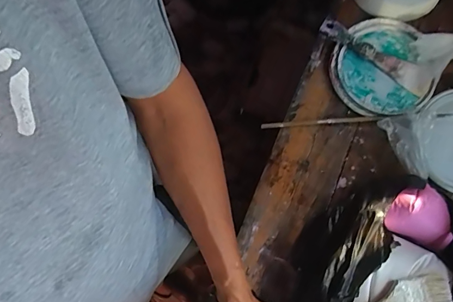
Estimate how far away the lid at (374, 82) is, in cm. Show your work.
Opposite edges: (330, 80), (437, 80)
Physical size ≈ 17.9 cm
Size in pixels = 437 − 330 = 107 px
Focal length ≈ 370 px
Depth = focal length × physical size / size in pixels = 370 × 17.9 / 107 = 61.9 cm
